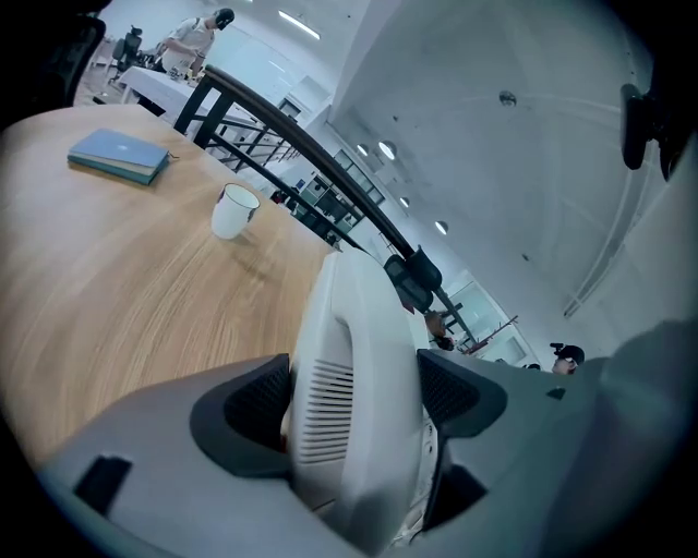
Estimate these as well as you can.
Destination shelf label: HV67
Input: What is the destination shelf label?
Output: The destination shelf label is HV67.
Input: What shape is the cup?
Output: Round, roughly cylindrical
Input: Along the viewing direction, how far away is the white mug at (235,210)?
Output: approx. 24.5 cm
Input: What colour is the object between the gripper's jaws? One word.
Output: White
Input: How far does the spot at pixel (302,144) lie from the point of view of this shot?
Output: approx. 54.8 cm
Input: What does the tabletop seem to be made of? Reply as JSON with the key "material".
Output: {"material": "wood"}
